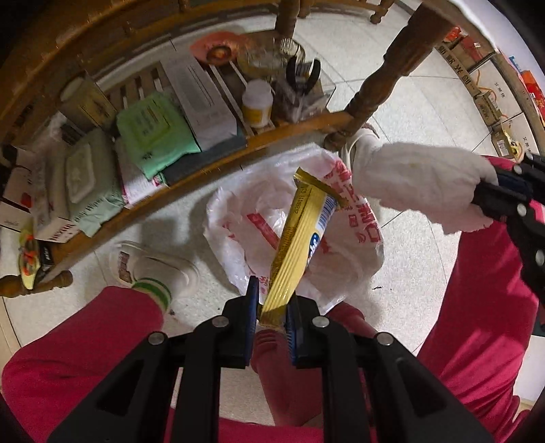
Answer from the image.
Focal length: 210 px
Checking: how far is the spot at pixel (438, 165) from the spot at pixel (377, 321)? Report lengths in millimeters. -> My estimate is 612mm.
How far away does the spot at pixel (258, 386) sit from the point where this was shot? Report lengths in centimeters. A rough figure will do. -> 47cm, roughly.
